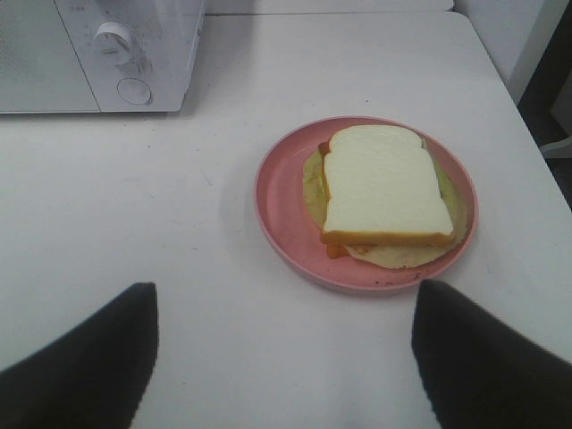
The surface at <256, 297> to the pink plate located at <281, 229>, how far? (Unit: mm)
Answer:
74 millimetres
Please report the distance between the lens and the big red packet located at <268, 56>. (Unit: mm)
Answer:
can't see any big red packet
Point to a sandwich.
Answer:
<384, 189>
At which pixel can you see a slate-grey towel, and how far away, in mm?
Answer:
no slate-grey towel in this image
